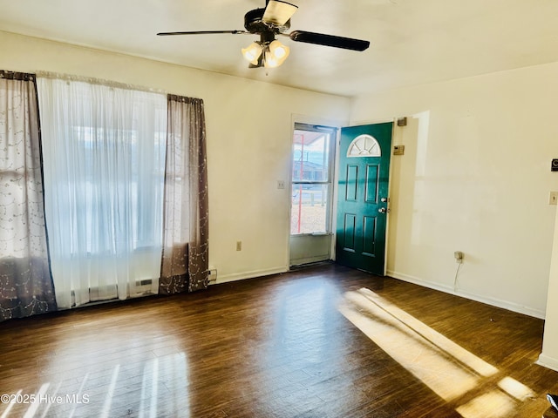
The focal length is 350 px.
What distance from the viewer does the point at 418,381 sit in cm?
237

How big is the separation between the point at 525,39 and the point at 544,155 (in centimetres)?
120

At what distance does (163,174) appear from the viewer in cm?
375

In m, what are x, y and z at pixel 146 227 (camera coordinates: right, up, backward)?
(-1.39, -0.20, -3.71)

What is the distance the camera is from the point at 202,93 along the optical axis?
3.99 metres

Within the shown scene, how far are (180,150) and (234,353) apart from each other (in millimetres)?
2207

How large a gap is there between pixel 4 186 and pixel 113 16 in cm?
170

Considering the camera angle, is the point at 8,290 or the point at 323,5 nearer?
the point at 323,5

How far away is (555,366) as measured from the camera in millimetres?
2561

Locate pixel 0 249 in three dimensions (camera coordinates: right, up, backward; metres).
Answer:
(-2.37, -0.34, -3.00)

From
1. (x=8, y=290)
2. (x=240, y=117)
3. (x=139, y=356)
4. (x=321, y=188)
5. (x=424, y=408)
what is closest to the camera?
(x=424, y=408)

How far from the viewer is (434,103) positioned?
4.26m

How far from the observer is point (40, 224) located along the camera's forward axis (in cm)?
313

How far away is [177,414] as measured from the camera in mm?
1967

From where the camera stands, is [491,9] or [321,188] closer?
[491,9]

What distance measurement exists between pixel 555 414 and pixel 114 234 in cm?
349

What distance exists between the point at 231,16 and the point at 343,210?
3273mm

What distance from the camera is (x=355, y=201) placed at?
5043 millimetres

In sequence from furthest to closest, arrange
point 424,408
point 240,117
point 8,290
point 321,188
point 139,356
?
point 321,188 > point 240,117 > point 8,290 > point 139,356 > point 424,408

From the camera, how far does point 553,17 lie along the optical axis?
8.00 ft

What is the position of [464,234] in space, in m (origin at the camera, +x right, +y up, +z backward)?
(2.12, -0.29, -4.05)

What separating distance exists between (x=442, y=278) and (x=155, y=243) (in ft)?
11.1

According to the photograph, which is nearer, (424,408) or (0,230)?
(424,408)
